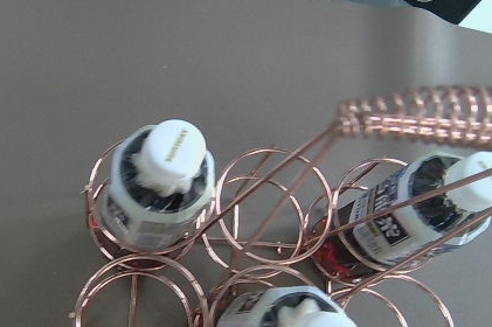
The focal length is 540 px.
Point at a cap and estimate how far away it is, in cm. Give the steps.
Position in the image: (168, 160)
Edges: (154, 189), (188, 122)
Size in pixels = √((188 - 154)² + (189 - 122)²) = 75 px
Physical size ≈ 4.1 cm
Distance = focal length · physical size / size in pixels = 540 · 4.1 / 75 = 29.5 cm
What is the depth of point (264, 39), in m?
0.566
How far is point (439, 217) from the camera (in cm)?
32.9
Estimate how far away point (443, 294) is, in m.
0.516
